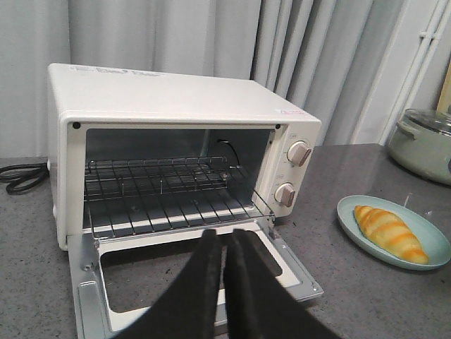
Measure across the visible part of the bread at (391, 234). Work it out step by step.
Actual size ≈ 6.0 cm
Edge pixels: (383, 248), (401, 219)
Apparent size = sqrt((401 - 383)^2 + (248 - 219)^2) = 34 px
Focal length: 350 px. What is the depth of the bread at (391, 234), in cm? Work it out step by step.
Depth = focal length * actual size / apparent size = 350 * 6.0 / 34 = 61.8 cm
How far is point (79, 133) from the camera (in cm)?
37.5
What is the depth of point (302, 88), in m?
0.893
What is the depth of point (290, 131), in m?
0.489
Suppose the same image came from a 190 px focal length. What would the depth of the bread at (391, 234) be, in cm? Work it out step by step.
Depth = focal length * actual size / apparent size = 190 * 6.0 / 34 = 33.5 cm
